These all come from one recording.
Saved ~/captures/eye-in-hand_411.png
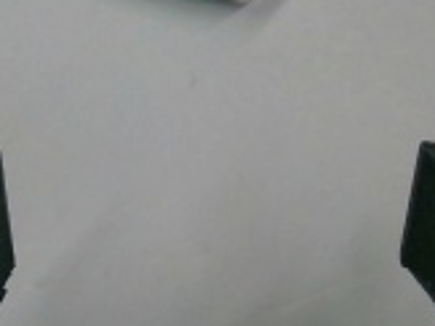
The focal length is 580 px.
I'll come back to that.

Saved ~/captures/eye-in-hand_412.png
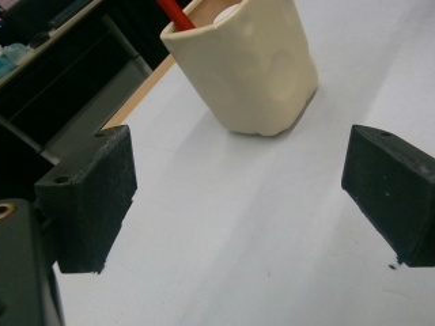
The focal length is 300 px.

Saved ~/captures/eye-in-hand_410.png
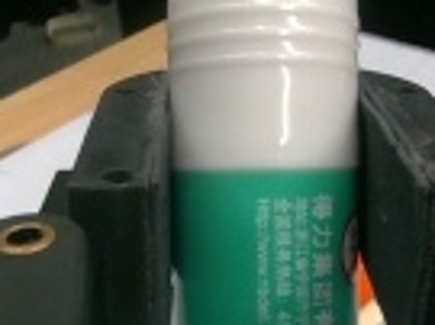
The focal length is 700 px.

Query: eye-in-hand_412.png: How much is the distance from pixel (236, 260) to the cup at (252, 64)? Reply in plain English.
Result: The straight-line distance between pixel (236, 260) and the cup at (252, 64) is 5.2 inches.
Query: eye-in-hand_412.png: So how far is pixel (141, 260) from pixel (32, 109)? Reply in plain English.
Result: The vector from pixel (141, 260) to pixel (32, 109) has a length of 59.6 inches.
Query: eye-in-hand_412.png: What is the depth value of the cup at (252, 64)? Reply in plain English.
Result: From where the picture was taken, the cup at (252, 64) is about 7.9 inches away.
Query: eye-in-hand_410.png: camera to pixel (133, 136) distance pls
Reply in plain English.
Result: The distance between the lens and pixel (133, 136) is 3.6 inches.
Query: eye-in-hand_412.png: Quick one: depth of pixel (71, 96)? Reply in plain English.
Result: The distance between the lens and pixel (71, 96) is 62.3 inches.
